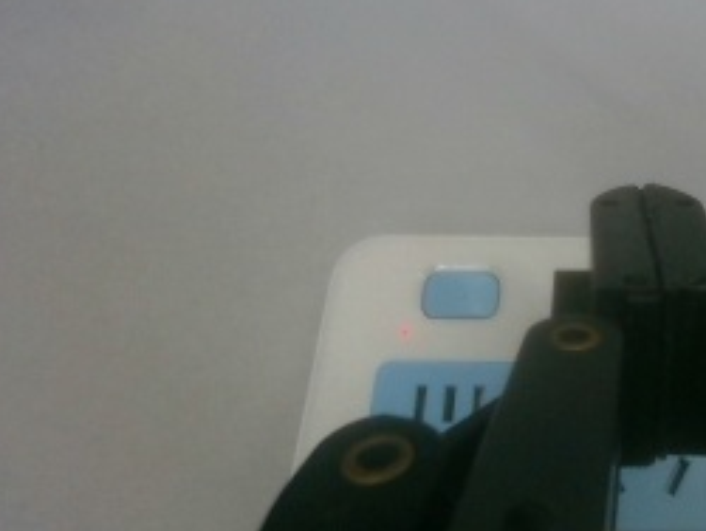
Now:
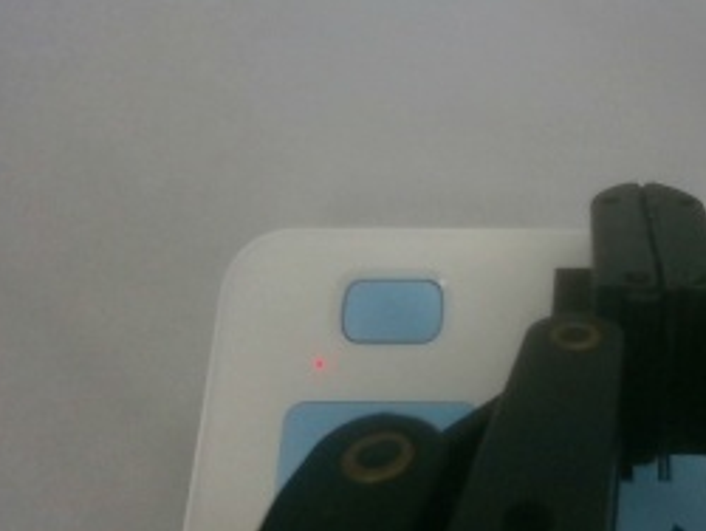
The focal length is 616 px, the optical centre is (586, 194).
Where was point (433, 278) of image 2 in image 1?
[491, 271]
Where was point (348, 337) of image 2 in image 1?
[427, 314]
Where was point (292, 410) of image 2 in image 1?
[382, 367]
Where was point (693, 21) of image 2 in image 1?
[687, 103]
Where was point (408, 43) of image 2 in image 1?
[465, 116]
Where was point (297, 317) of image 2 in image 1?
[388, 299]
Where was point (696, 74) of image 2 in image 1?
[690, 142]
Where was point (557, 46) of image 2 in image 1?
[581, 120]
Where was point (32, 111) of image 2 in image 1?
[171, 163]
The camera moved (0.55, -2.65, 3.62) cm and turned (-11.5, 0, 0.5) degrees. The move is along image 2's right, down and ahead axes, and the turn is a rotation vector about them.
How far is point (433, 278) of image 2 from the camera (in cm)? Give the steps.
Same point in image 1: (491, 271)
Lens distortion: small
Without the rotation = (491, 271) rotated by (11.5, 0, -0.5) degrees = (492, 148)
Disparity in y = 148 - 278 = -130 px
Pixels from centre = 148 - 194 = -46 px
Depth = (focal length · move down - pixels from centre · move ahead) / disparity = (616 · (-2.65) - (-46) · 3.62) / (-130) = (-1632.4 - (-166.52)) / (-130) = -1465.88 / (-130) = 11.3 cm
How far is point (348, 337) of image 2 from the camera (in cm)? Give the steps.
Same point in image 1: (427, 314)
Lens distortion: small
Without the rotation = (427, 314) rotated by (11.5, 0, -0.5) degrees = (430, 190)
Disparity in y = 190 - 337 = -147 px
Pixels from centre = 190 - 194 = -4 px
Depth = (focal length · move down - pixels from centre · move ahead) / disparity = (616 · (-2.65) - (-4) · 3.62) / (-147) = (-1632.4 - (-14.48)) / (-147) = -1617.92 / (-147) = 11.0 cm
